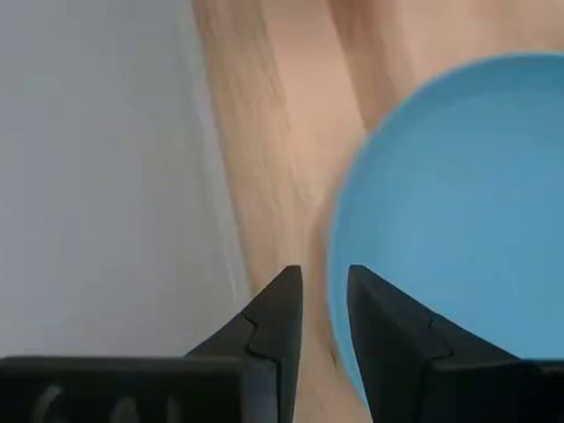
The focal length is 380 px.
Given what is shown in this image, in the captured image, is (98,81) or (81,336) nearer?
(81,336)

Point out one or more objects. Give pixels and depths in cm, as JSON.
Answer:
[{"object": "plate", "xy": [498, 223], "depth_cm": 23.4}]

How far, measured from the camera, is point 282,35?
0.249 meters

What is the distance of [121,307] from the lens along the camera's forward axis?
0.710ft

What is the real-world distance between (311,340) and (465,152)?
15.0 centimetres

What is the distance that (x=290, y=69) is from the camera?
0.806 ft

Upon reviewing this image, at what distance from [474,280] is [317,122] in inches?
5.34

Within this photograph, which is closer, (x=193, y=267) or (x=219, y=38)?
(x=193, y=267)

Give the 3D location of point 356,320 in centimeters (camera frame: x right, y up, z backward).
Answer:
(1.9, -2.7, -9.4)

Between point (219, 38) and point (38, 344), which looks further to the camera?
point (219, 38)

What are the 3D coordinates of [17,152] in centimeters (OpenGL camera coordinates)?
(-15.8, 3.5, -22.8)

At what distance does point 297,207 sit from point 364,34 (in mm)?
125

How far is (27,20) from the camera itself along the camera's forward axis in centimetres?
24.0

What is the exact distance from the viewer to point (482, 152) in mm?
240

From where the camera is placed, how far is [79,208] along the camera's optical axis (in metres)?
0.224

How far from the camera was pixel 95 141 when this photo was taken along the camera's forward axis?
9.06 inches

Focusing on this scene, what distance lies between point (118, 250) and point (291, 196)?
10.6 centimetres

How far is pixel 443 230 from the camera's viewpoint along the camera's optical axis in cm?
23.2
